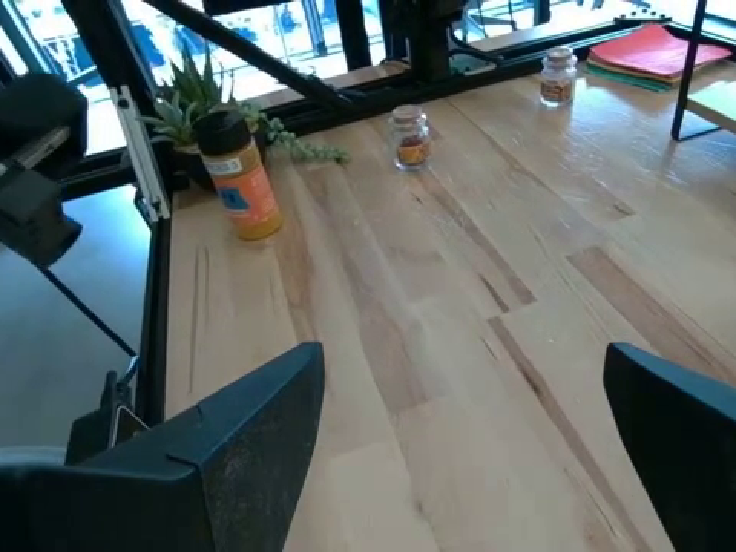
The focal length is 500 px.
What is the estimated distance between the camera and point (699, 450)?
0.231ft

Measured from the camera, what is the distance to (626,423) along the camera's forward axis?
92 mm

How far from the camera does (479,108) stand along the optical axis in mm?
625

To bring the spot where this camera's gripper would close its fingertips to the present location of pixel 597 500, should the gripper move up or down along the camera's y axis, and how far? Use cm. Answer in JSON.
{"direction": "down", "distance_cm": 9.9}

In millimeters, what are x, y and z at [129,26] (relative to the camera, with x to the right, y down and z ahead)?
(-252, -265, 557)

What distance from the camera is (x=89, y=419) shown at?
0.945 feet

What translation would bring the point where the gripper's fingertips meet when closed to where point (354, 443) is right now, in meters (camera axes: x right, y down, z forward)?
(-0.029, 0.083, 0.196)

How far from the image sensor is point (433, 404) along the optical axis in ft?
1.027

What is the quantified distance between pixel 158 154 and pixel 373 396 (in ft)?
1.317

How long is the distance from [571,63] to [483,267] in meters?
0.333

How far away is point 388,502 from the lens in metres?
0.272

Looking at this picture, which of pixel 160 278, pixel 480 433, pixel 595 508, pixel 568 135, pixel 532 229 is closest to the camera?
pixel 595 508

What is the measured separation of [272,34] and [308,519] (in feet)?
11.723

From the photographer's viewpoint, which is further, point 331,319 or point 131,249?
point 131,249

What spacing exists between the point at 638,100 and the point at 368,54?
2.800ft

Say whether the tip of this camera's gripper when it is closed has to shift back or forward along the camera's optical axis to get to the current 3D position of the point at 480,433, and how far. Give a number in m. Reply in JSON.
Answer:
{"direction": "forward", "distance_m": 0.183}

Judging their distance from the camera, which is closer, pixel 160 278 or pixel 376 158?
pixel 160 278

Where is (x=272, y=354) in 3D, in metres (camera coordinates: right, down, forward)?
(-0.069, 0.058, 0.372)

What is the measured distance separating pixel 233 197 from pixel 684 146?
448mm

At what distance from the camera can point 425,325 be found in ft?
1.195

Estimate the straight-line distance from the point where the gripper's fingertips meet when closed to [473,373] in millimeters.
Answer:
226

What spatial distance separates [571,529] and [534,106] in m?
0.507

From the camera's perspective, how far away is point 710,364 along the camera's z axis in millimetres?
291

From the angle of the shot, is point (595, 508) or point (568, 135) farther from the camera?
point (568, 135)

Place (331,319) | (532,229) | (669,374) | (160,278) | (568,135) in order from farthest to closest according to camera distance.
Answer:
1. (568,135)
2. (160,278)
3. (532,229)
4. (331,319)
5. (669,374)

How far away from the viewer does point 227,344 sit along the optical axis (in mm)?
390

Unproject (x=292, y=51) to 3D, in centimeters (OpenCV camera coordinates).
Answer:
(-48.7, -147.1, 332.5)
